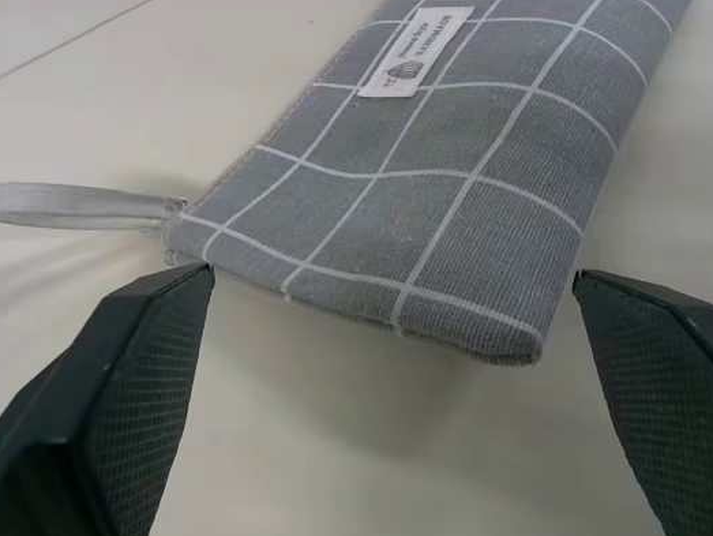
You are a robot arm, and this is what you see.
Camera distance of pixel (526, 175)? 135 millimeters.
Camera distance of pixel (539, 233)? 123 millimeters.
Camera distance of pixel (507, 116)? 150 millimeters.
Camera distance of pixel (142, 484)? 71 millimeters.
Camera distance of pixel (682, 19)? 208 millimeters.
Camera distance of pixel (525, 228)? 124 millimeters.
